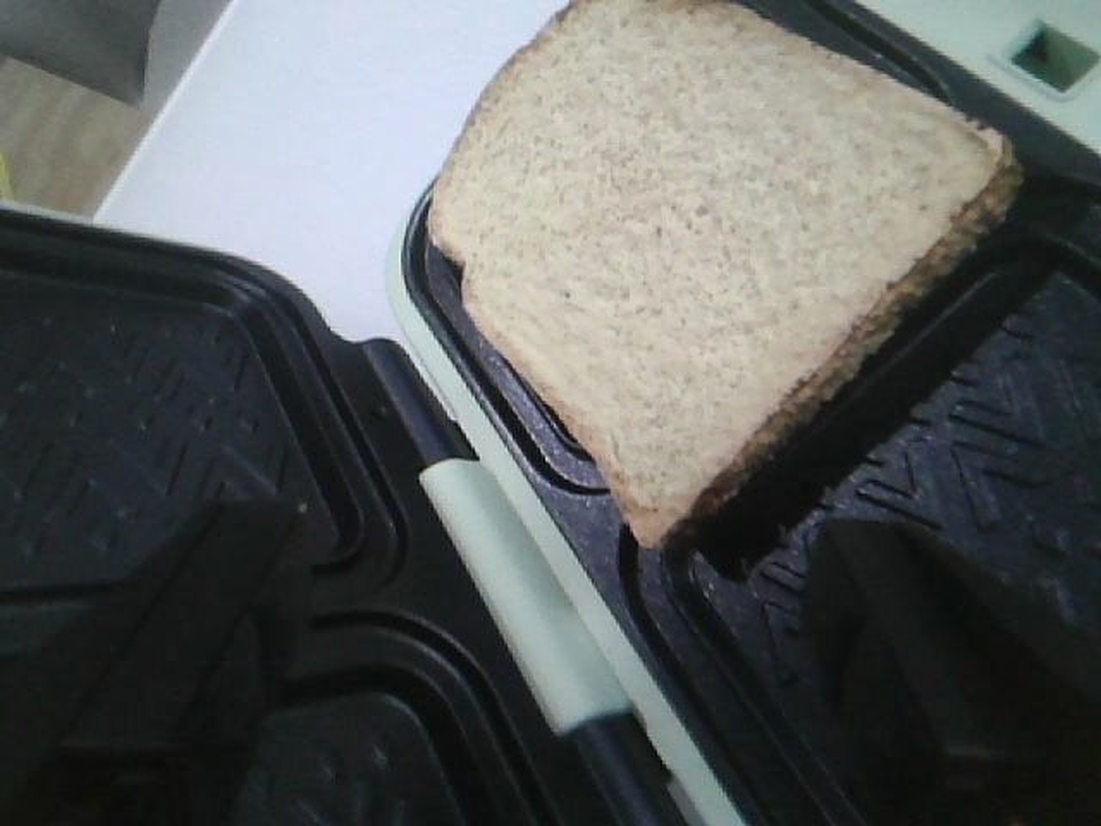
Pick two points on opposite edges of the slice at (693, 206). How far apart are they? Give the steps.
Actual size ≈ 10.1 cm
Edges: (524, 376), (843, 57)
Apparent size = √((843 - 524)² + (376 - 57)²) = 451 px
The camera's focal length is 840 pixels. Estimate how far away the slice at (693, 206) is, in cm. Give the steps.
Distance from the camera = focal length × actual size / apparent size = 840 × 10.1 / 451 = 18.8 cm
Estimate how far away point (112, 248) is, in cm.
22.3
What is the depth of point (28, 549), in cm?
14.9
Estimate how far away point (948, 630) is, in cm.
8.5
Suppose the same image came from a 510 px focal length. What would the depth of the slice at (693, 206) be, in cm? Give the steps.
Distance from the camera = focal length × actual size / apparent size = 510 × 10.1 / 451 = 11.4 cm
